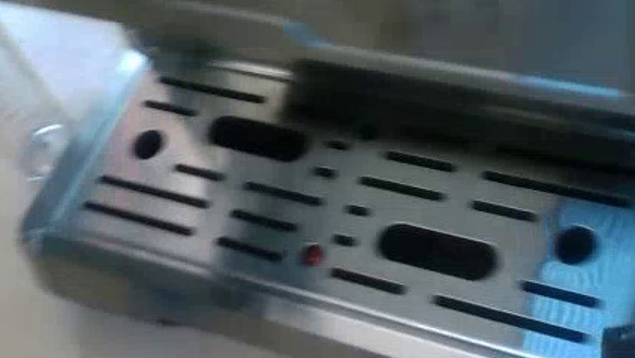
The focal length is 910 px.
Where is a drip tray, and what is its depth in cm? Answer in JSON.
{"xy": [439, 271], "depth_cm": 39.9}
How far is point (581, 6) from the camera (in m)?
0.186
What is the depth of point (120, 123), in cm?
48.5
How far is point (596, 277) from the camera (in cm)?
37.6
